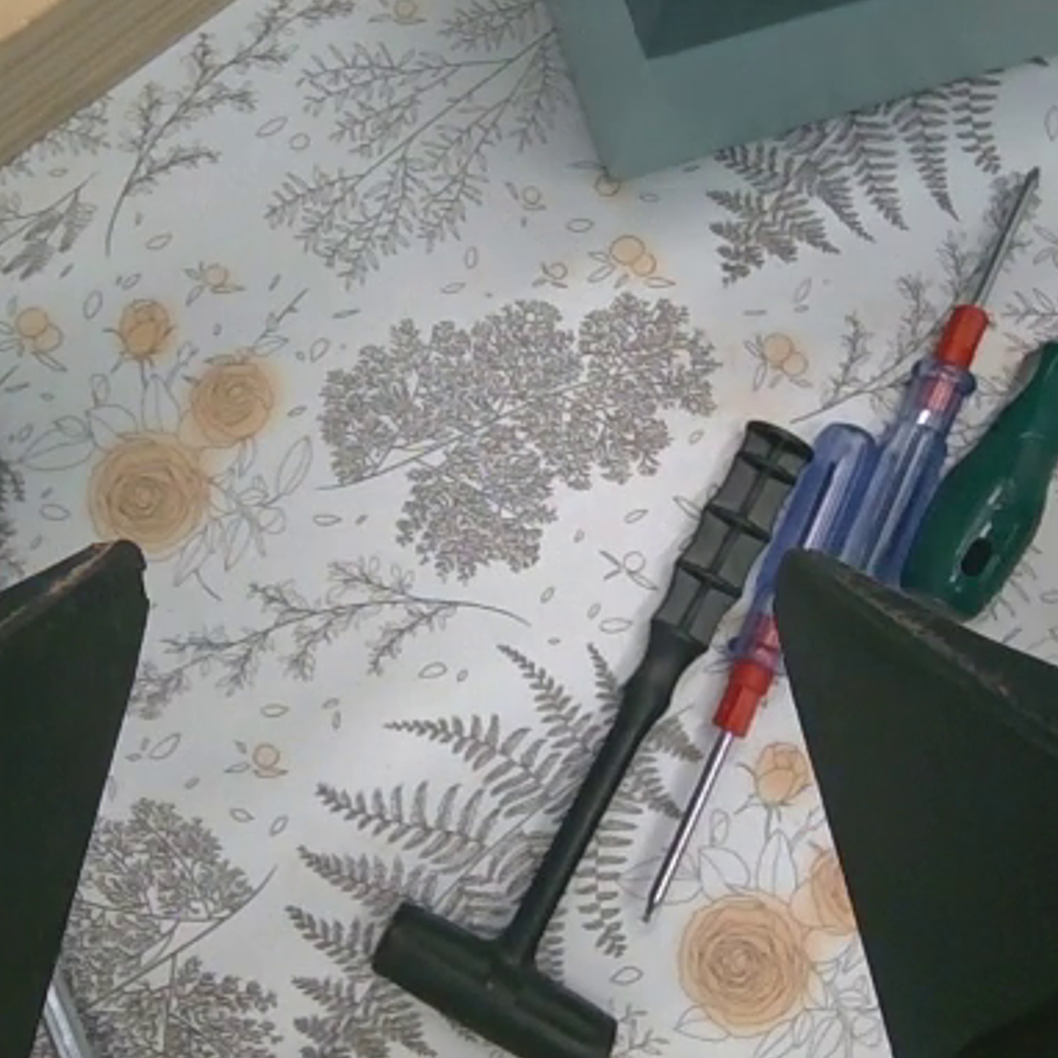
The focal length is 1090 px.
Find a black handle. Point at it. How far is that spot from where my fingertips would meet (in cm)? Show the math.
Where the fingertips would meet: at (458, 574), depth ≈ 14.9 cm
Black handle: at (740, 516), depth ≈ 33.9 cm
Ahead = object depth - fingertip depth = 33.9 - 14.9 = 19.0 cm
Right of the fingertips ≈ 8.6 cm
Down from the fingertips ≈ 0.5 cm
Straight-line distance = √(ahead² + right² + down²) = √(19.0² + 8.6² + 0.5²) = 20.9 cm
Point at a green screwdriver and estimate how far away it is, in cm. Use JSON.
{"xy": [984, 513], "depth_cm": 32.4}
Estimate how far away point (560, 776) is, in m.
0.338
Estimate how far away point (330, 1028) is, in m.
0.325
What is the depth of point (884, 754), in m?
0.113
